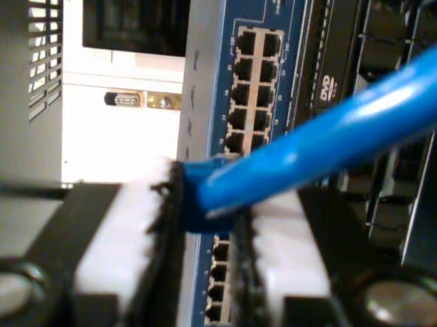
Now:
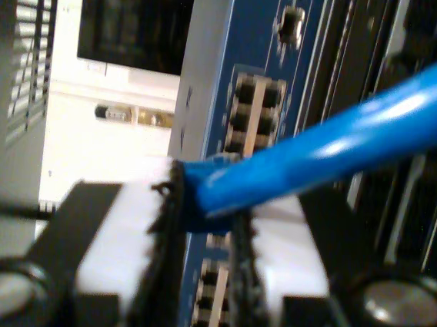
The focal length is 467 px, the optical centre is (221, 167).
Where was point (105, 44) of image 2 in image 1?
[109, 32]
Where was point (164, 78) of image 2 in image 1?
[169, 60]
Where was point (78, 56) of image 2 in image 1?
[84, 45]
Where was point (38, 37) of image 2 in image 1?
[48, 22]
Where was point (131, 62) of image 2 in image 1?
[136, 48]
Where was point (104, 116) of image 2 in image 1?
[114, 103]
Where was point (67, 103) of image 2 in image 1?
[76, 93]
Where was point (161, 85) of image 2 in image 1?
[167, 67]
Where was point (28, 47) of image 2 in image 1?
[40, 31]
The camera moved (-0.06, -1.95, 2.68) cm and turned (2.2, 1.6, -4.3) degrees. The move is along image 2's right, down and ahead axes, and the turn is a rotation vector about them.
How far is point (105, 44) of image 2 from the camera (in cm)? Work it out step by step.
Same point in image 1: (109, 32)
Lens distortion: small
Corrected for the turn = (109, 32) rotated by (-2.2, -1.6, 4.3) degrees = (106, 42)
Disparity in y = 42 - 44 = -2 px, too small to triangulate
Depth ~ 258.4 cm
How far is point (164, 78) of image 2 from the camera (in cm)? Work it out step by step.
Same point in image 1: (169, 60)
Lens distortion: small
Corrected for the turn = (169, 60) rotated by (-2.2, -1.6, 4.3) degrees = (164, 74)
Disparity in y = 74 - 78 = -4 px, too small to triangulate
Depth ~ 286.8 cm
